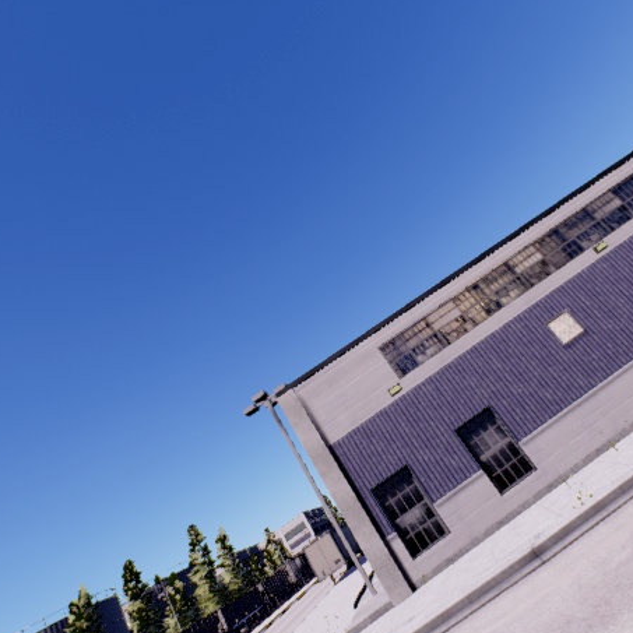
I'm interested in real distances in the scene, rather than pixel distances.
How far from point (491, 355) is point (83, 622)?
58969 mm

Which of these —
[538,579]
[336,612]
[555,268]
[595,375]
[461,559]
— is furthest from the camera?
[336,612]

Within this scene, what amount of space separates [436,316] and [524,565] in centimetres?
900

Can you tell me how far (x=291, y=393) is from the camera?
16.8 meters

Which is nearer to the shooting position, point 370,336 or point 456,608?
point 456,608

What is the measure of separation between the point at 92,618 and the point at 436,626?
194 feet

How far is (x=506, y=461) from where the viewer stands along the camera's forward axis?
1452 cm

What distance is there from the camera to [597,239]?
16.2m

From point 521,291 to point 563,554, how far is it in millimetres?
9762

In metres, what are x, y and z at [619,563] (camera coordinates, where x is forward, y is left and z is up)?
(6.85, -4.92, -4.01)

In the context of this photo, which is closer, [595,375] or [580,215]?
[595,375]

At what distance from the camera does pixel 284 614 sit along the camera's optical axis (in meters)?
50.1

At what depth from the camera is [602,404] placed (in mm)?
14184

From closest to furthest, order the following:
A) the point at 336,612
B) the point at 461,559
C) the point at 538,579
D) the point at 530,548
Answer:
the point at 538,579 → the point at 530,548 → the point at 461,559 → the point at 336,612

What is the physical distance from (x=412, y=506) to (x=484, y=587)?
5.05m

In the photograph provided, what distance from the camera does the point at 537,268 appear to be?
53.7 feet

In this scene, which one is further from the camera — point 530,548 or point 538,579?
point 530,548

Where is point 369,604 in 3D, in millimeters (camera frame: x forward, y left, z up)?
(15811, -1960, -10134)

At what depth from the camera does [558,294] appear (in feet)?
51.6

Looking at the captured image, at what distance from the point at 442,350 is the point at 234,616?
56.7 meters

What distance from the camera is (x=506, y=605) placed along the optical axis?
854cm

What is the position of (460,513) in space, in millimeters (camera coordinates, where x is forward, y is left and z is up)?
(14262, -4747, -6419)

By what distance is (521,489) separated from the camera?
14.0 metres
